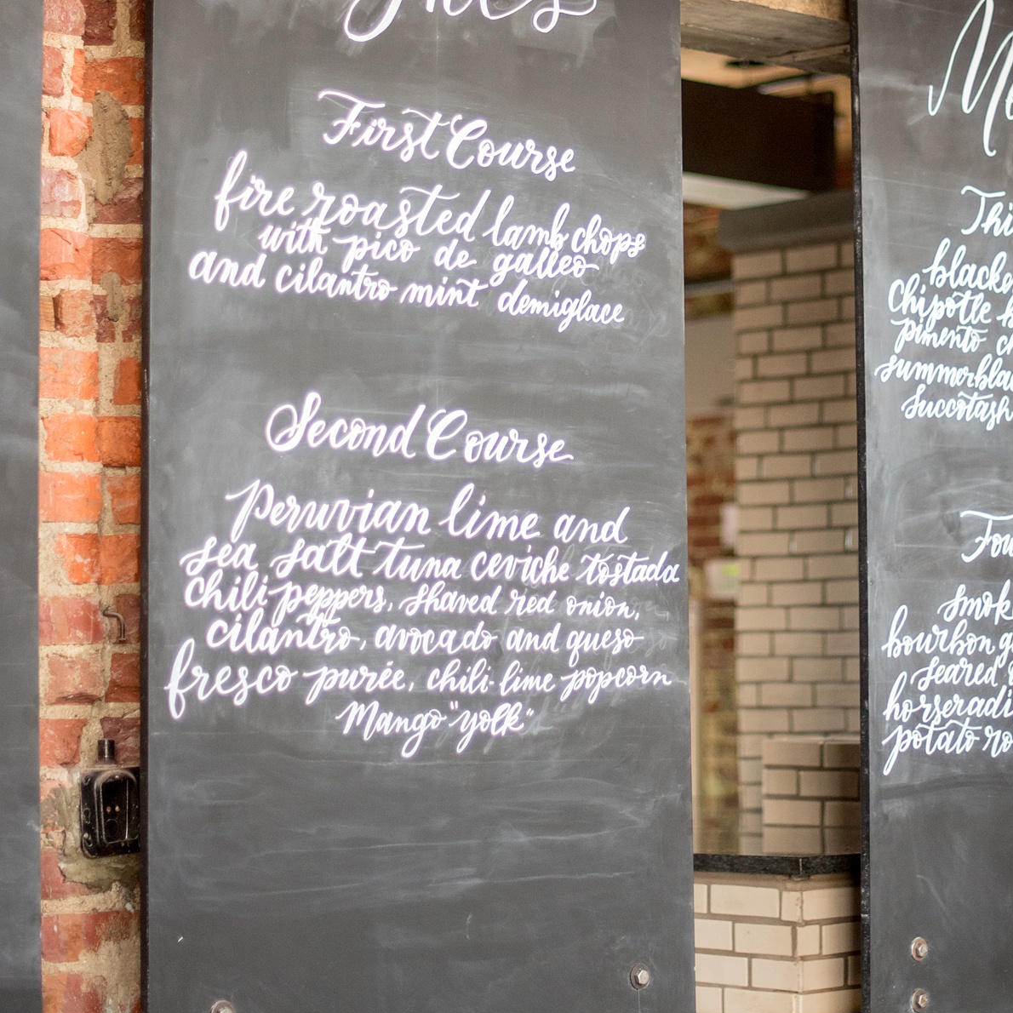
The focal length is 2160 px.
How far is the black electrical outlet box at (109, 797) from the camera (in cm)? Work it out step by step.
Edges: (110, 738), (109, 855)
True span ~ 14.8 cm
Apparent span = sqrt((110 - 109)**2 + (855 - 738)**2) = 117 px
Depth = focal length * true span / apparent span = 2160 * 14.8 / 117 = 273.2 cm
